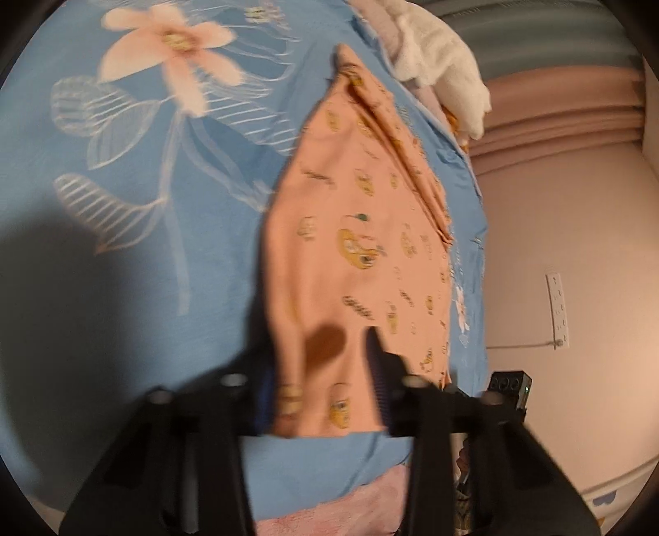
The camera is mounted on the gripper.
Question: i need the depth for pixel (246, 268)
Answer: About 12.0 centimetres.

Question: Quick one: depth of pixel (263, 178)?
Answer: About 13.8 centimetres.

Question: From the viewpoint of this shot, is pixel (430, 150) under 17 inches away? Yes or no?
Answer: No.

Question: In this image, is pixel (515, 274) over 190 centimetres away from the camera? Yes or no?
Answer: No.

